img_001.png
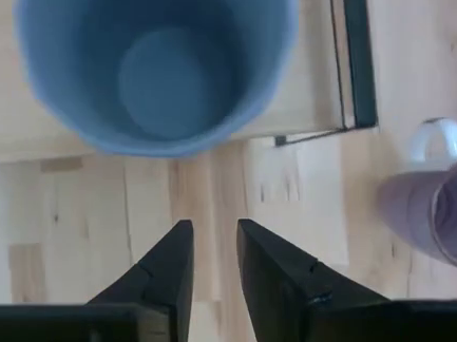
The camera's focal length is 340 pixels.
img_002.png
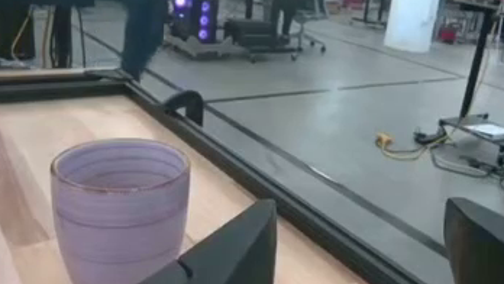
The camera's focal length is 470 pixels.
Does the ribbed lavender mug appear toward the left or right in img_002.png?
Left.

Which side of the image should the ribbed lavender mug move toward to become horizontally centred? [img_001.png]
Left.

